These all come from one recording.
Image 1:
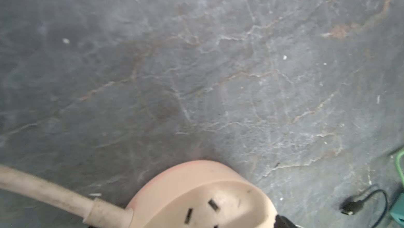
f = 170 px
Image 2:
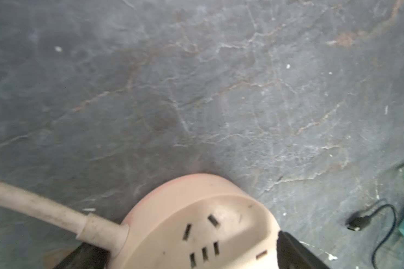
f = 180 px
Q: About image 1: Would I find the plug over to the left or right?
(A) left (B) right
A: B
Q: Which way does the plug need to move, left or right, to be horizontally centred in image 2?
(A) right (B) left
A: B
